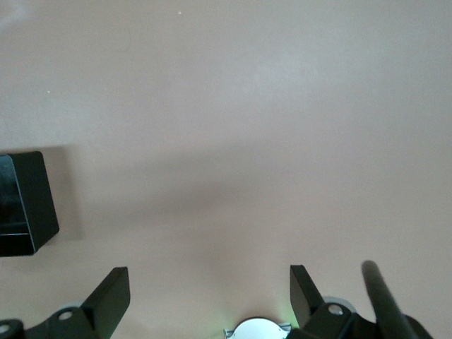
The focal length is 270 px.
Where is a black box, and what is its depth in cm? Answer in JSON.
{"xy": [29, 222], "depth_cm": 61.0}
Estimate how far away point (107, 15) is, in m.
0.61
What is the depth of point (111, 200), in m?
0.71
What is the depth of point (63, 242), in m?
0.75
